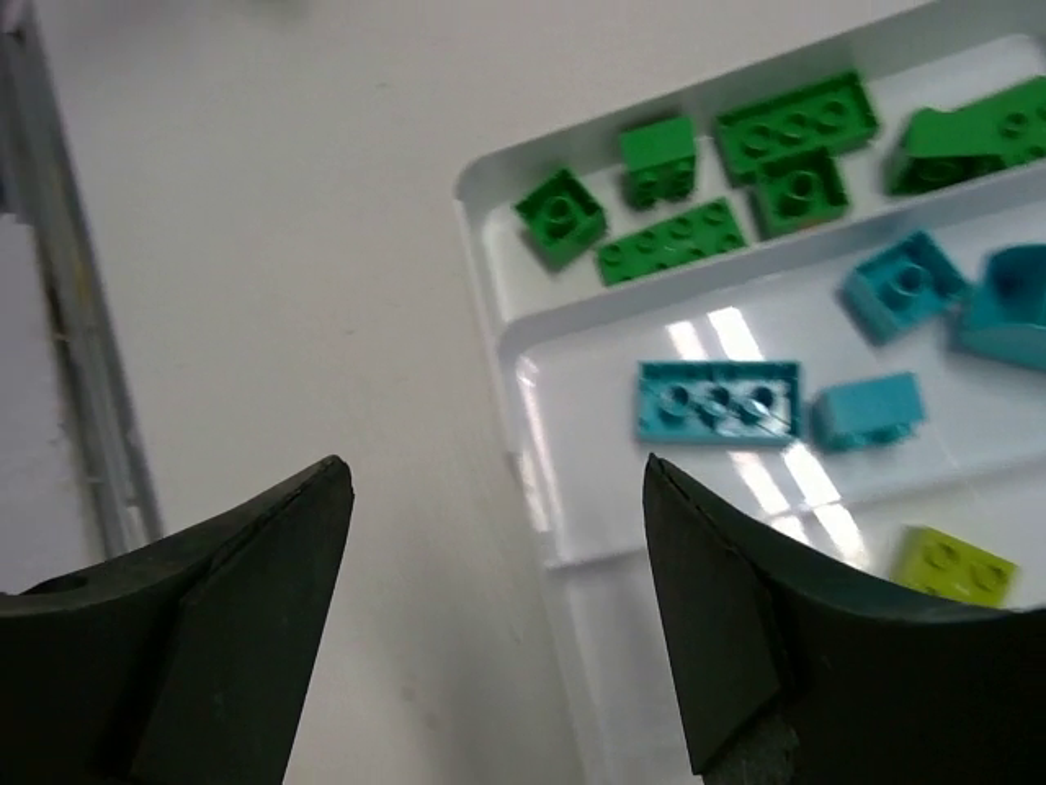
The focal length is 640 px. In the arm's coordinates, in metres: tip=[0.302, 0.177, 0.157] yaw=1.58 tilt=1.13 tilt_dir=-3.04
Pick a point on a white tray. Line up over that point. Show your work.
White tray: at (567, 339)
Going straight down, the gripper lands at: (568, 513)
Offset right in the picture ≈ 0.001 m
Offset up in the picture ≈ 0.079 m
Picture right, in the arm's axes = (cos(yaw), sin(yaw)) = (cos(1.58), sin(1.58)) = (-0.009, 1.000)
Picture up, in the arm's axes = (-sin(yaw), cos(yaw)) = (-1.000, -0.009)
Move = offset right * picture right + offset up * picture up = 0.001 * (-0.009, 1.000) + 0.079 * (-1.000, -0.009) = (-0.079, 0.000) m
Target = tip + move = (0.302, 0.177) + (-0.079, 0.000) = (0.223, 0.177) m
Length of the move = sqrt((-0.079)^2 + 0.000^2) = 0.079 m
Lined up before moving (within 0.02 m)? 0.079 >= 0.02, so no
